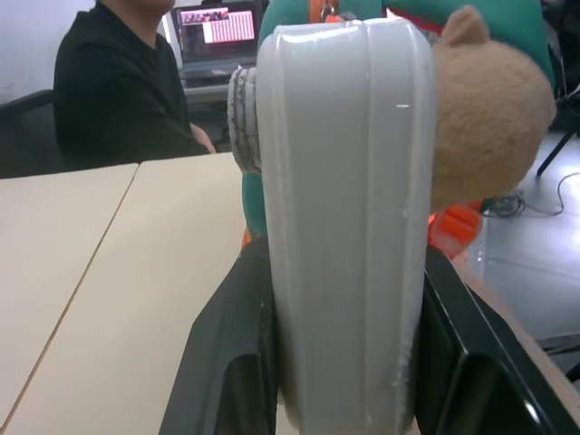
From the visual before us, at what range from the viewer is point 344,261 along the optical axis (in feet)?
0.197

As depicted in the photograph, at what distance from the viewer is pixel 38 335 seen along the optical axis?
0.329 m

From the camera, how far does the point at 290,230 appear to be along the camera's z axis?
60mm

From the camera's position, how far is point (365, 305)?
61 mm

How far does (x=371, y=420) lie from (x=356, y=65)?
0.214 ft

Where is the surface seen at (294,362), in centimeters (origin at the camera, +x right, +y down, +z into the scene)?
(0.1, 2.7, 6.6)

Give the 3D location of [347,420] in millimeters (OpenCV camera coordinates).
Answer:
(11, 39, 69)

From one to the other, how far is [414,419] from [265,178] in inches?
2.41

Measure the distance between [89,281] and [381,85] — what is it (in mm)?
413

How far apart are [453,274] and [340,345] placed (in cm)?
2.6

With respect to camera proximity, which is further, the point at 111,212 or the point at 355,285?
the point at 111,212

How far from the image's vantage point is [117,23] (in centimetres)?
79.2

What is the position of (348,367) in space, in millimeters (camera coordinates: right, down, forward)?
(11, 27, 65)

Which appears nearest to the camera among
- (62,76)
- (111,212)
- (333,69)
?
(333,69)

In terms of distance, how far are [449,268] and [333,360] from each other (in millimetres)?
29

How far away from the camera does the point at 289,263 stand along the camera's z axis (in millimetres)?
61

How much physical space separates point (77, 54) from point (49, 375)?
0.686 meters

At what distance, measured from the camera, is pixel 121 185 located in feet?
1.943

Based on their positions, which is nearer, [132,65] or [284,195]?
[284,195]

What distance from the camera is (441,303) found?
6.2cm

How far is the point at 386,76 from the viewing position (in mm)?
57

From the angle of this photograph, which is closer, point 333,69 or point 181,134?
point 333,69

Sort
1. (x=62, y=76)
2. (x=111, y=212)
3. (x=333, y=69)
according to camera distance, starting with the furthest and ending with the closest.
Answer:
(x=62, y=76), (x=111, y=212), (x=333, y=69)
